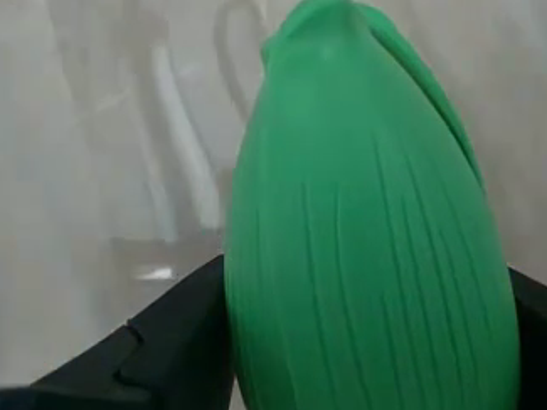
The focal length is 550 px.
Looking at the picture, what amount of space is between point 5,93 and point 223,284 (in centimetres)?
7.3

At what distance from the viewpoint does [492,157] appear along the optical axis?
0.396ft

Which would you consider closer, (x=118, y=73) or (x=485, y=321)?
(x=485, y=321)

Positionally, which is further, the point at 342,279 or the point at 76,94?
the point at 76,94

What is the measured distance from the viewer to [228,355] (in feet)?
0.29

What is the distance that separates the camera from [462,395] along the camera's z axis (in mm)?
69

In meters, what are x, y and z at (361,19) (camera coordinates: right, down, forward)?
(0.013, -0.028, 0.080)

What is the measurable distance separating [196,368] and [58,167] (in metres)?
0.07

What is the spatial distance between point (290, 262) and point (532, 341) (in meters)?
0.04

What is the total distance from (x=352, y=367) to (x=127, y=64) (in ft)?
0.29

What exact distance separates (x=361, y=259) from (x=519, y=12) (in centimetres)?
8.5

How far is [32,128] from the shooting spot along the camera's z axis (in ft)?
0.42

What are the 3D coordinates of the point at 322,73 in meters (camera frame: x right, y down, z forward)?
(0.007, -0.019, 0.076)

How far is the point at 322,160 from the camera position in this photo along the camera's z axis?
0.07 meters

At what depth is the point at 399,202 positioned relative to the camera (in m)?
0.07

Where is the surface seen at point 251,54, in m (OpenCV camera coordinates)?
(-0.005, -0.034, 0.124)

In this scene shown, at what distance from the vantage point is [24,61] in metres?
0.13

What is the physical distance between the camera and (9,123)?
0.417 feet

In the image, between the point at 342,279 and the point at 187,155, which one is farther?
the point at 187,155

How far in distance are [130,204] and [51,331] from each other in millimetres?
34

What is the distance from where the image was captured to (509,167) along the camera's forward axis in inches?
4.75
